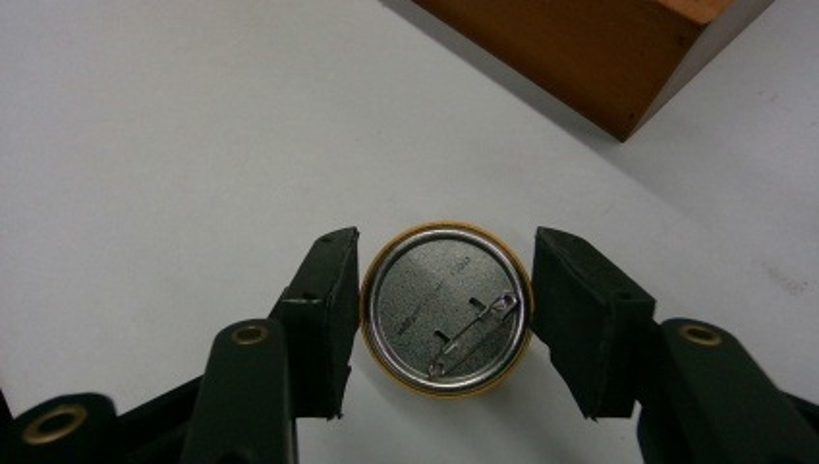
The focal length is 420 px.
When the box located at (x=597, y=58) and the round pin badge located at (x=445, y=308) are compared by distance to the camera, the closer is the round pin badge.
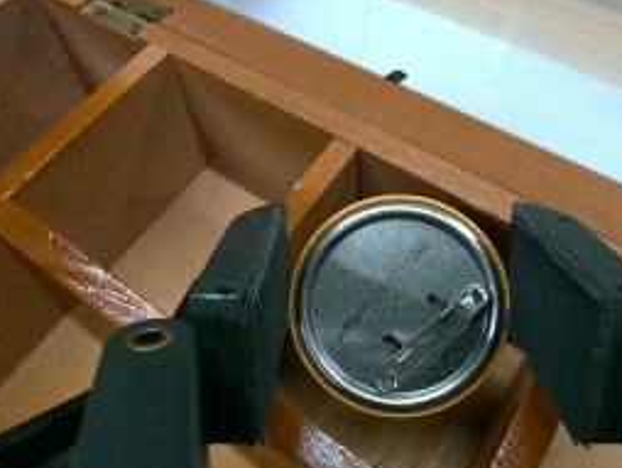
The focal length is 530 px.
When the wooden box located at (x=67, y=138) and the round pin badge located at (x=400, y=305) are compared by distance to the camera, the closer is the round pin badge.
